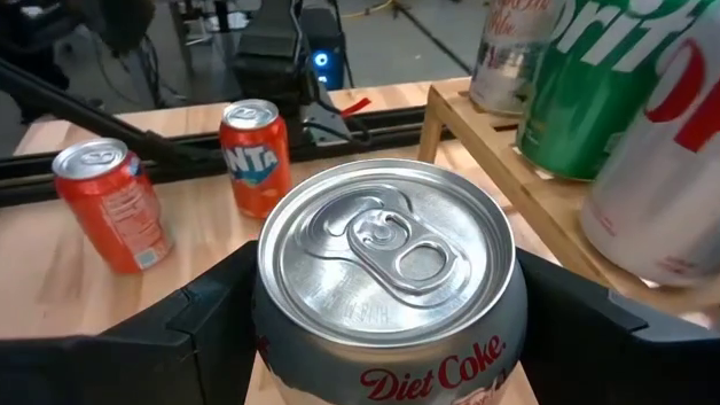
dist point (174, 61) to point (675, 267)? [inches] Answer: ~106.7 in
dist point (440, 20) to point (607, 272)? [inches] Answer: ~143.7 in
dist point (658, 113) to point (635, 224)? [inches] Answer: ~1.9 in
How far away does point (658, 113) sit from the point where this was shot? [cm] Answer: ~14.4 cm
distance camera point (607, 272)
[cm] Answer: ~18.0 cm
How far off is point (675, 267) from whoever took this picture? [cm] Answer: ~16.2 cm
